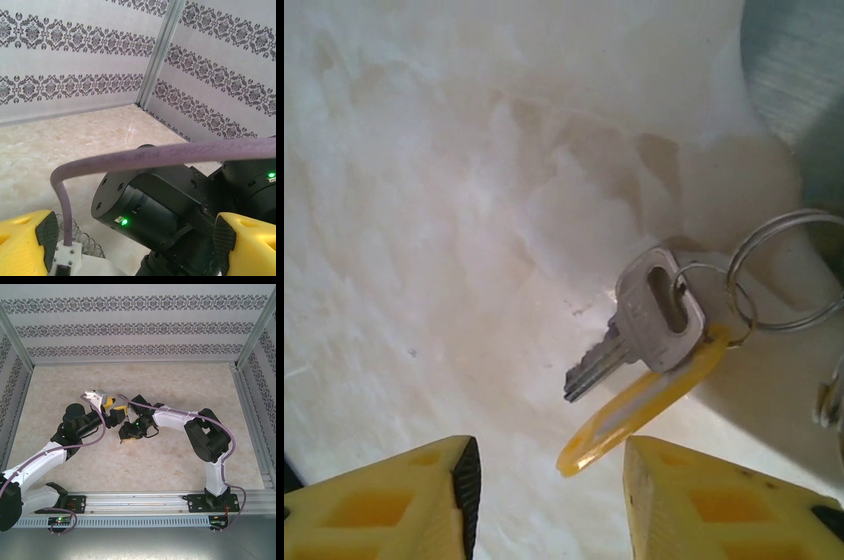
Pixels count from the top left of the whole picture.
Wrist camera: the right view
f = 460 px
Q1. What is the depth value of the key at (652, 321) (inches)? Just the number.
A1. 4

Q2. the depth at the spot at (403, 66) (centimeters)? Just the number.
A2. 14

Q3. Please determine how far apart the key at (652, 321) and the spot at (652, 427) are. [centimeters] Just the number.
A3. 3

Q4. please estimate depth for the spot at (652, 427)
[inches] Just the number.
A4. 5

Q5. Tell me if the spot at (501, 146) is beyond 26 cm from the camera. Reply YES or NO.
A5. NO

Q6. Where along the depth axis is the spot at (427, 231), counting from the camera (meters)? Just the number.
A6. 0.15

